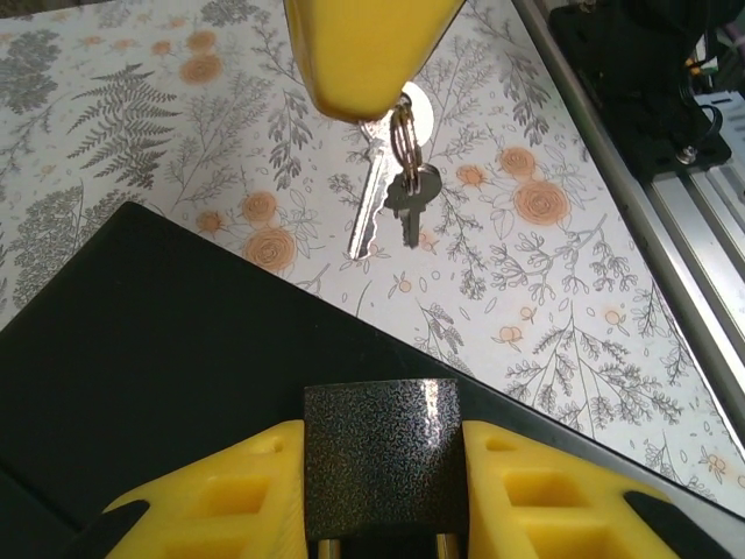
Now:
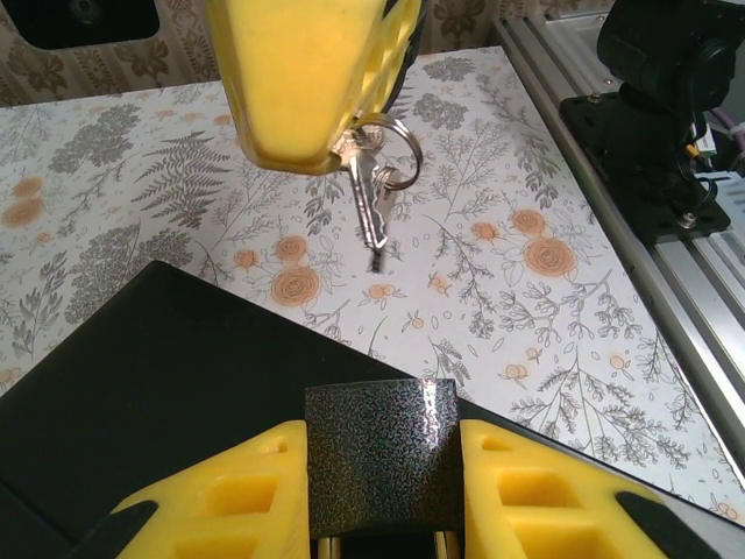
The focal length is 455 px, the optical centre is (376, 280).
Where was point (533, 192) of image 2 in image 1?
[522, 126]
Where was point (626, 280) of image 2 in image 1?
[622, 225]
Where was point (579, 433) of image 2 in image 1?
[575, 395]
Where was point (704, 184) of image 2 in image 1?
[707, 112]
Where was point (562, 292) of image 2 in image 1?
[556, 243]
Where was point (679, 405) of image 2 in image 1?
[673, 359]
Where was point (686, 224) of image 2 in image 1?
[685, 159]
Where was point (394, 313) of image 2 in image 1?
[379, 277]
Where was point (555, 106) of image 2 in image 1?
[544, 18]
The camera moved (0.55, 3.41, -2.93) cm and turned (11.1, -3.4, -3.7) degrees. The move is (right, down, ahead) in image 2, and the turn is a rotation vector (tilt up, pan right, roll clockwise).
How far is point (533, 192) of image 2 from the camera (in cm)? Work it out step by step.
Same point in image 1: (522, 126)
Lens distortion: small
Corrected for the turn = (522, 126) rotated by (-11.1, 3.4, 3.7) degrees = (552, 227)
Parallax in y = 227 - 192 = 35 px
Pixels from centre = 227 - 280 = -53 px
Depth = (focal length * move down - pixels from centre * move ahead) / parallax = (455 * 3.41 - (-53) * (-2.93)) / 35 = (1551.55 - 155.29) / 35 = 1396.26 / 35 = 39.9 cm
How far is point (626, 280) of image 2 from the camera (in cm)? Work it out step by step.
Same point in image 1: (622, 225)
Lens distortion: small
Corrected for the turn = (622, 225) rotated by (-11.1, 3.4, 3.7) degrees = (658, 331)
Parallax in y = 331 - 280 = 51 px
Pixels from centre = 331 - 280 = 51 px
Depth = (focal length * move down - pixels from centre * move ahead) / parallax = (455 * 3.41 - 51 * (-2.93)) / 51 = (1551.55 - (-149.43)) / 51 = 1700.98 / 51 = 33.4 cm
